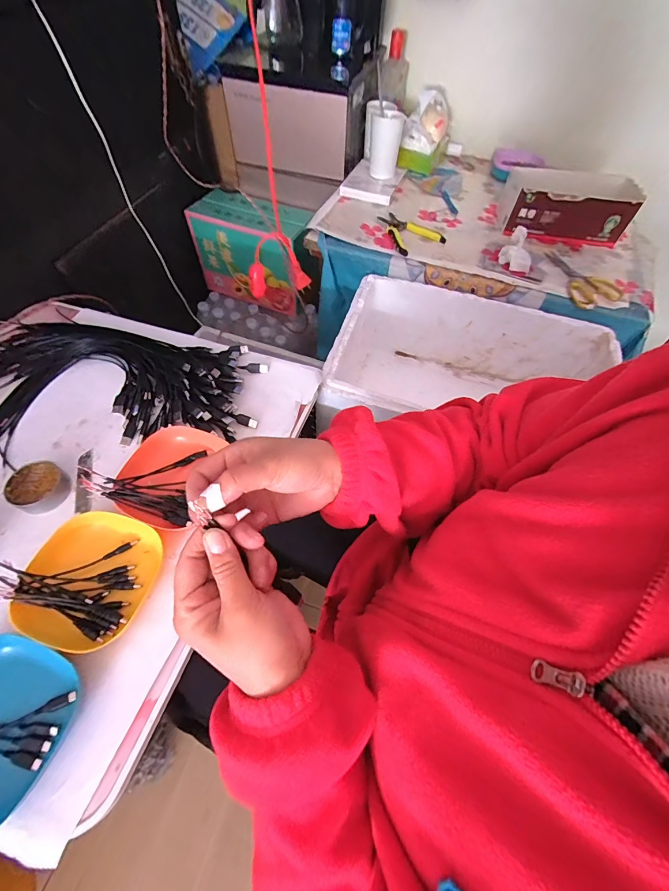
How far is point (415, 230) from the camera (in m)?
0.815
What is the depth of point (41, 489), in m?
0.456
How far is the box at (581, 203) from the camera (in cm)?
82.0
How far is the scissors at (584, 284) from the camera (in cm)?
75.0
